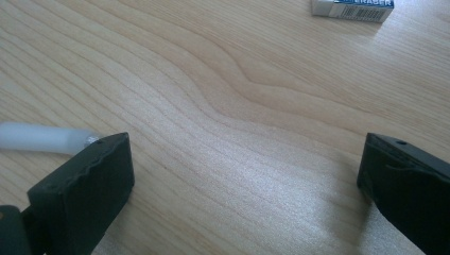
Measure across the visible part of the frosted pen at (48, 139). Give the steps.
True size ≈ 1.0 cm
Edge pixels: (48, 151), (50, 127)
Size in the image = sqrt((50 - 48)^2 + (151 - 127)^2) = 24 px
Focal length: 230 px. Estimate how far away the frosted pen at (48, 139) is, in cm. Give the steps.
Depth = focal length * true size / size in the image = 230 * 1.0 / 24 = 9.6 cm
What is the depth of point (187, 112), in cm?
11.2
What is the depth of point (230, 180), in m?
0.097
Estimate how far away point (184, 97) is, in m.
0.116
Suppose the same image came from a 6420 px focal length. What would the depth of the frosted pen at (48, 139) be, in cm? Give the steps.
Depth = focal length * true size / size in the image = 6420 * 1.0 / 24 = 267.5 cm
